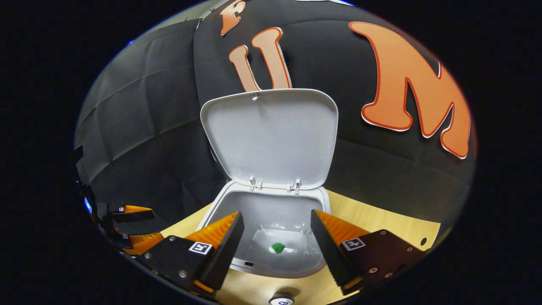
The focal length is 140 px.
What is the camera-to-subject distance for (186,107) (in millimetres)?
755

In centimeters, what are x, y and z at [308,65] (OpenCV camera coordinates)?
(8.5, -24.1, 24.4)

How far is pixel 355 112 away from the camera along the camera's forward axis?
0.908 feet

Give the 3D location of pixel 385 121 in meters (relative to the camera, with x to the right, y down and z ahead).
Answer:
(0.289, -0.101, 0.249)

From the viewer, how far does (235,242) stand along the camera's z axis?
4.02 inches

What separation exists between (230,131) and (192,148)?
80.3cm

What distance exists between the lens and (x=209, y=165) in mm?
1041

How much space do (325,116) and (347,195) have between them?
0.459 m

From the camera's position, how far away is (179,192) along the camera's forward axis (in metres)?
0.860

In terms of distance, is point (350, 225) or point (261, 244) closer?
point (350, 225)

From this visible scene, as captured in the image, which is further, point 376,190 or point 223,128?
point 376,190

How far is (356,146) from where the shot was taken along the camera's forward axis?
0.354 m

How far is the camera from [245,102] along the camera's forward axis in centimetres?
20.7

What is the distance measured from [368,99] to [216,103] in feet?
1.096

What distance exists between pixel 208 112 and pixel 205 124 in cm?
3.0

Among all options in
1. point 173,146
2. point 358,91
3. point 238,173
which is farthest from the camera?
point 173,146

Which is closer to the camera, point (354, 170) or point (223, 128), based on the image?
point (223, 128)

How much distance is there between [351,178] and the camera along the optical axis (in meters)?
0.435

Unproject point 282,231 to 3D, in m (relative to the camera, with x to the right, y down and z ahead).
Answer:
(0.038, 0.301, 0.421)

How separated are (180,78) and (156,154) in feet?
1.986

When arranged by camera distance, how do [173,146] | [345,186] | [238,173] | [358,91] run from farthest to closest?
[173,146], [345,186], [238,173], [358,91]

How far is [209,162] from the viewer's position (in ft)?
3.395

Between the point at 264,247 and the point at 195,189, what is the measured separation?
84.6 cm
